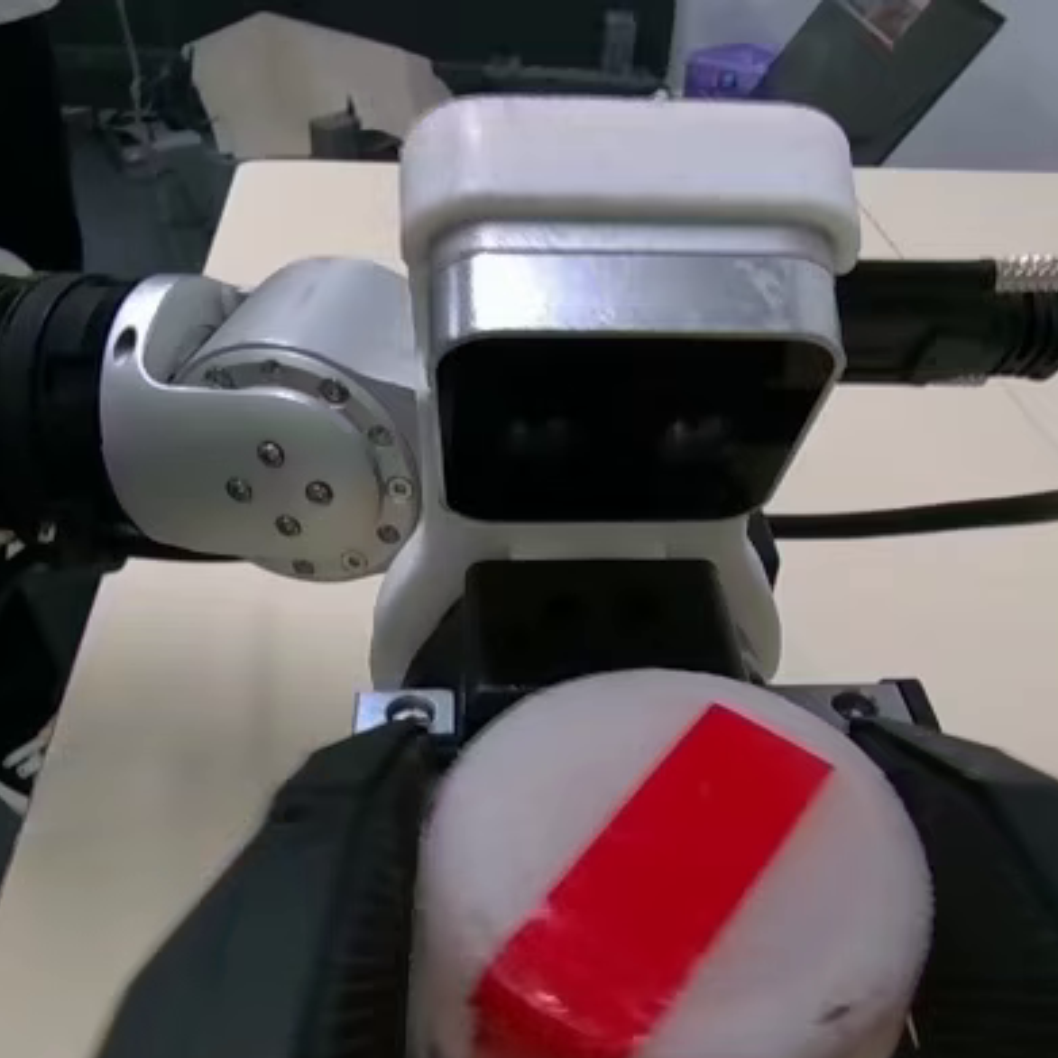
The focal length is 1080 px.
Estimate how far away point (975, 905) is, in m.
0.08
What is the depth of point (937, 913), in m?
0.08
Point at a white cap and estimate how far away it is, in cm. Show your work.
Position in the image: (675, 886)
Edge pixels: (423, 933), (929, 933)
Apparent size = 929 - 423 = 506 px
Physical size ≈ 3.7 cm
Depth = focal length * physical size / apparent size = 1080 * 3.7 / 506 = 7.9 cm
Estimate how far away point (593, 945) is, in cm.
7.4
